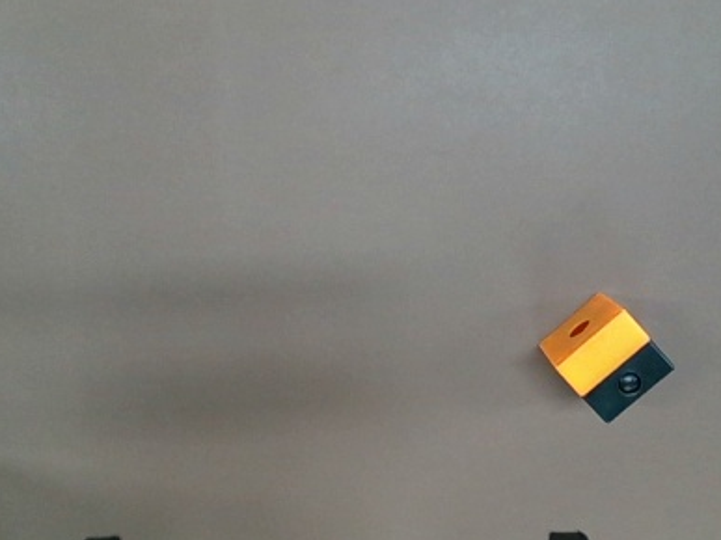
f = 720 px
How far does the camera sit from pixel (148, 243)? Approximately 0.642 metres.
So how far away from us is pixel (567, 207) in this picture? Approximately 0.614 metres.
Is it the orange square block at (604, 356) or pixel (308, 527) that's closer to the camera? The orange square block at (604, 356).
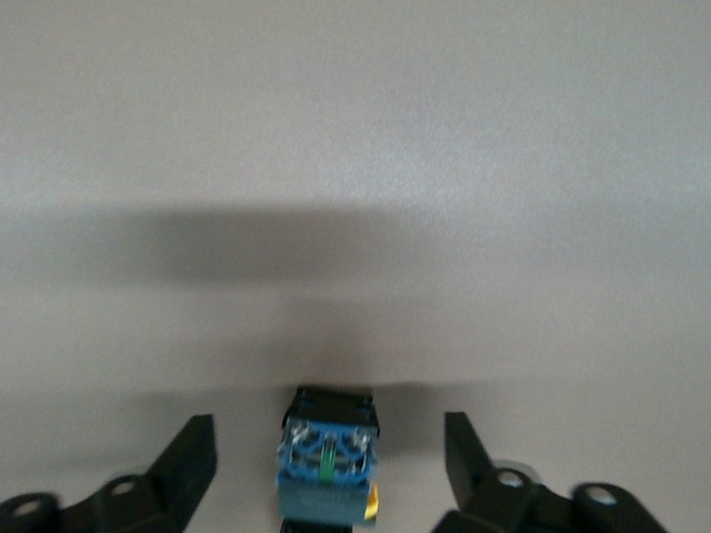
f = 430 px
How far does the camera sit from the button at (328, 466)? Approximately 0.145 metres.
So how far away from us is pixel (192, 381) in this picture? Approximately 0.172 metres.
